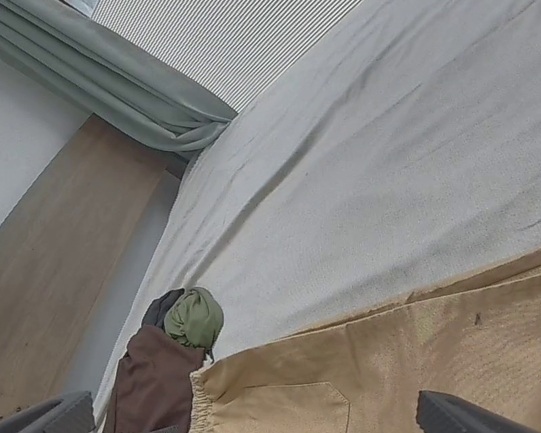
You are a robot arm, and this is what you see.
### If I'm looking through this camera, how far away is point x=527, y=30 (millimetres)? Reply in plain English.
Somewhere near 350 mm.

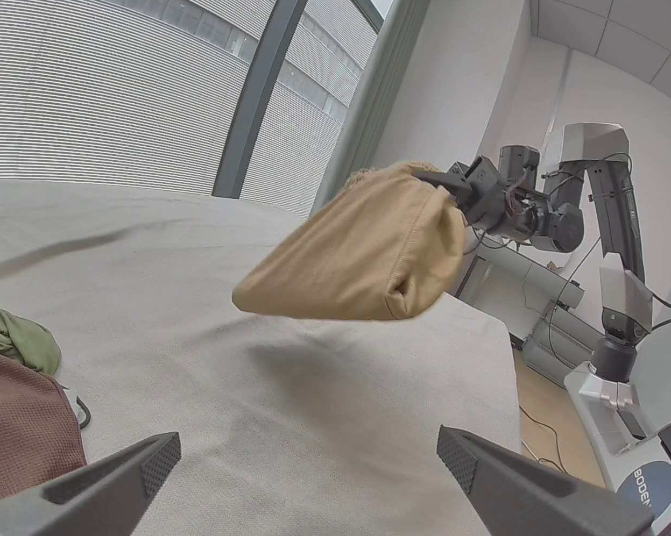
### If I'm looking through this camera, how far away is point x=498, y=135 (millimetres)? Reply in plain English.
Somewhere near 2242 mm.

